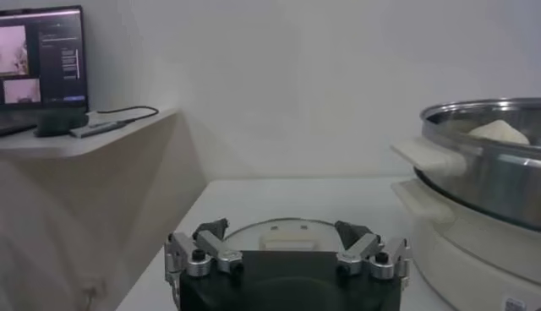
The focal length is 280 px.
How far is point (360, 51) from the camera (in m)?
0.63
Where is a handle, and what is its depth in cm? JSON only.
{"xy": [428, 156], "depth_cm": 29.5}
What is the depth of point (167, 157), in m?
0.77
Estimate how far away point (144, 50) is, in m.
0.69
